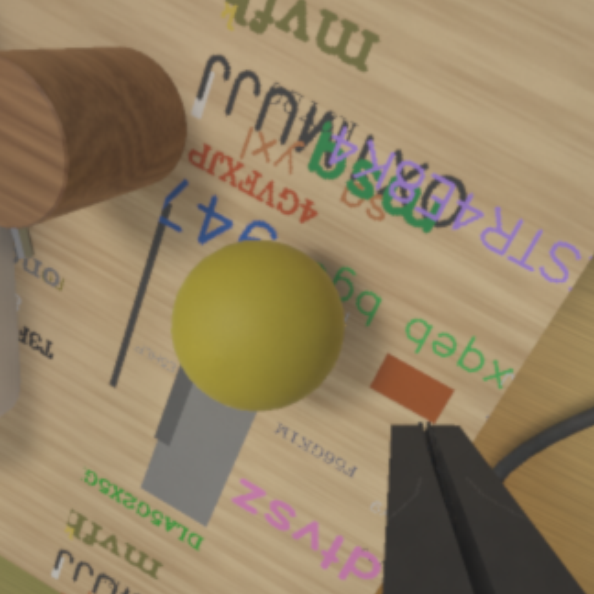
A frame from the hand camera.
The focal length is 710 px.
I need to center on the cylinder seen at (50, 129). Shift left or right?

left

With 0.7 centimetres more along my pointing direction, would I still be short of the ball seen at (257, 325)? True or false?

true

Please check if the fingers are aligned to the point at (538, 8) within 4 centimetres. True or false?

false

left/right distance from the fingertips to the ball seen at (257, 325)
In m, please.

It comes to 0.035 metres to the left.

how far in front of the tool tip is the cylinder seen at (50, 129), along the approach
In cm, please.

1.8 centimetres ahead.

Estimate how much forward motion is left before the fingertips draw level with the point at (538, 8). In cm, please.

3.3 centimetres ahead.

